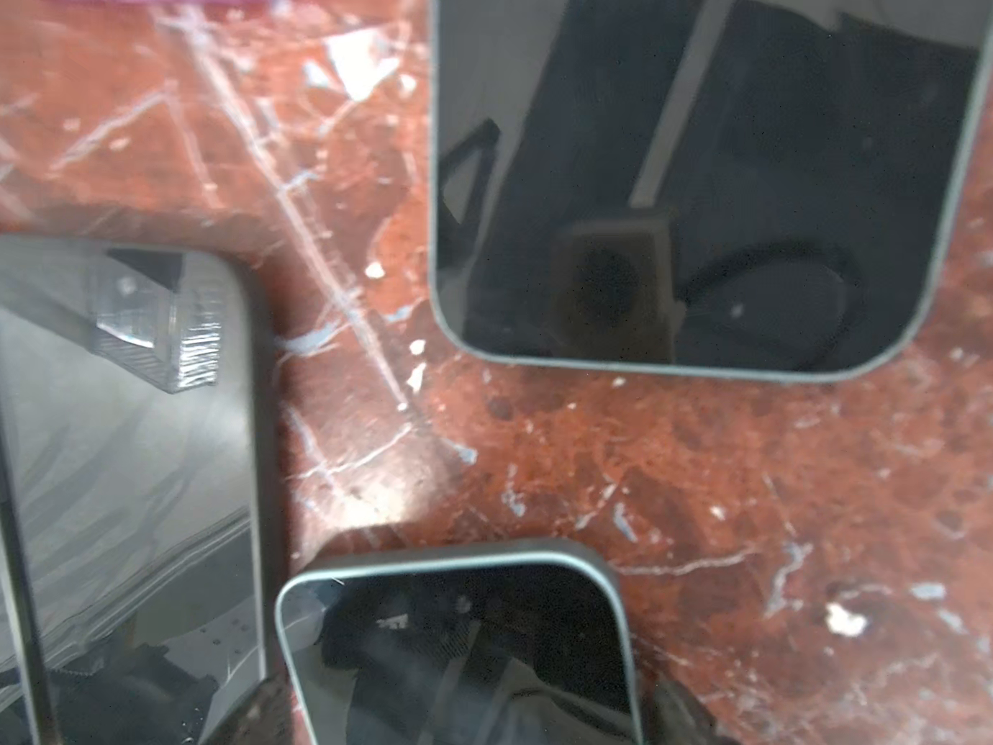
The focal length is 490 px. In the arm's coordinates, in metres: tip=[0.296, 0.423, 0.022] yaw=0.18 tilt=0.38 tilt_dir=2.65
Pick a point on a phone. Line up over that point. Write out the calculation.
Phone: pixel (459, 656)
Where the gripper would land: (461, 690)
Offset right in the image ≈ -0.001 m
Offset up in the image ≈ 0.007 m
Image right, in the arm's axes = (cos(yaw), sin(yaw)) = (cos(0.18), sin(0.18)) = (0.984, 0.179)
Image up, in the arm's axes = (-sin(yaw), cos(yaw)) = (-0.179, 0.984)
Move = offset right · image right + offset up · image up = -0.001 · (0.984, 0.179) + 0.007 · (-0.179, 0.984) = (-0.002, 0.007) m
Goal = tip + move = (0.296, 0.423) + (-0.002, 0.007) = (0.294, 0.430) m
Distance to move = √((-0.002)² + 0.007²) = 0.007 m
Lined up before the move (within 0.02 m)? 0.007 < 0.02, so yes
